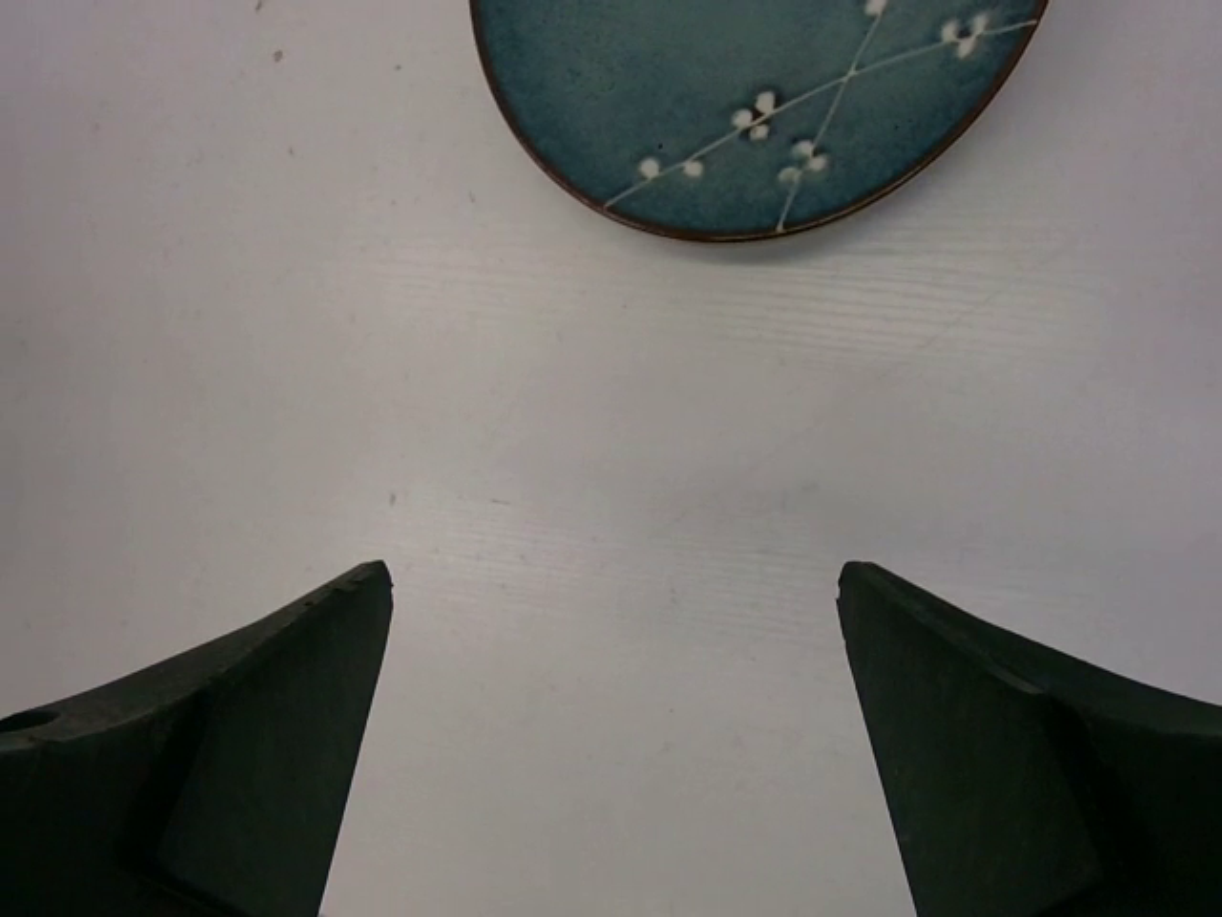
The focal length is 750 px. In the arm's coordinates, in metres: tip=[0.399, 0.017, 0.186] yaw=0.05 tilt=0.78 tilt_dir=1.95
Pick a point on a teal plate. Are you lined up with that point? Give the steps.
Teal plate: at (745, 79)
Where the gripper would land, going straight down: (747, 467)
Error right in the image ~ 0.002 m
Error up in the image ~ 0.156 m
Image right, in the arm's axes = (cos(yaw), sin(yaw)) = (cos(0.05), sin(0.05)) = (0.999, 0.050)
Image up, in the arm's axes = (-sin(yaw), cos(yaw)) = (-0.050, 0.999)
Move = error right * image right + error up * image up = 0.002 * (0.999, 0.050) + 0.156 * (-0.050, 0.999) = (-0.006, 0.156) m
Goal = tip + move = (0.399, 0.017) + (-0.006, 0.156) = (0.393, 0.173) m
Distance to move = sqrt((-0.006)**2 + 0.156**2) = 0.156 m
Lined up (within 0.02 m)? 0.156 >= 0.02, so no
